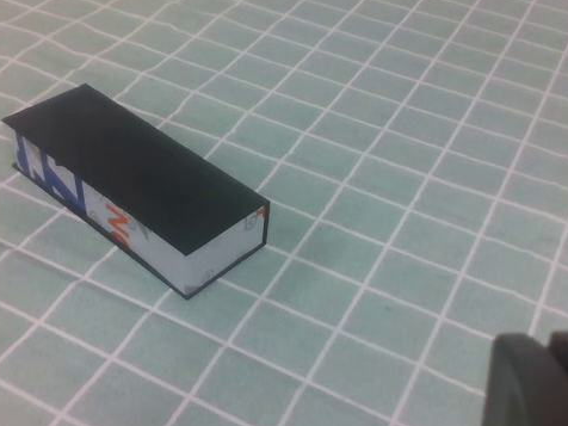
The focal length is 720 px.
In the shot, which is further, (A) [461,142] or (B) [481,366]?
(A) [461,142]

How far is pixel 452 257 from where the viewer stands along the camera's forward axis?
0.457 m

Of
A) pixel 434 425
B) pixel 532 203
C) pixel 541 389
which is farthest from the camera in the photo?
pixel 532 203

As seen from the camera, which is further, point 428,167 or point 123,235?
point 428,167

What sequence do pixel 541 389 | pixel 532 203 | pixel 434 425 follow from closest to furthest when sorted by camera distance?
1. pixel 541 389
2. pixel 434 425
3. pixel 532 203

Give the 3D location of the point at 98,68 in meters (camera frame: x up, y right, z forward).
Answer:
(0.118, -0.152, 0.601)

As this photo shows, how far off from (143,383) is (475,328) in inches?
7.40

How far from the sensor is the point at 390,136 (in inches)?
21.94

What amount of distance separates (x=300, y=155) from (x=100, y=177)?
15.7 cm

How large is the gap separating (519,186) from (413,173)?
2.94 inches

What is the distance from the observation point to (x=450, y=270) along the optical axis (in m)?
0.447

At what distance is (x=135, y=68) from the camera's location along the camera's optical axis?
23.80 inches

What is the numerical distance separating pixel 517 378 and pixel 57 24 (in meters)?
0.632

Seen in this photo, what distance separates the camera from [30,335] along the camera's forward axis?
384mm

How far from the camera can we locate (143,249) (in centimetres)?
41.8

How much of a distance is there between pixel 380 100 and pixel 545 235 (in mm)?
183

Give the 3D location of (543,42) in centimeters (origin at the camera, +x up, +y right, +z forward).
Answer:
(15.7, 24.0, 68.9)

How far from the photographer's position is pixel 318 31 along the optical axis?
680mm

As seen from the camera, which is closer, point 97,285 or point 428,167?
point 97,285

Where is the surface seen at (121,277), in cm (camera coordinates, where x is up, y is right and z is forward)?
(-3.8, -9.5, 42.1)

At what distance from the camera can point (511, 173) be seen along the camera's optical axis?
53.0 centimetres

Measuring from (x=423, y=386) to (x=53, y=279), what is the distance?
8.51 inches

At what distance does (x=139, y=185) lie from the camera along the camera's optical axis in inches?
16.80
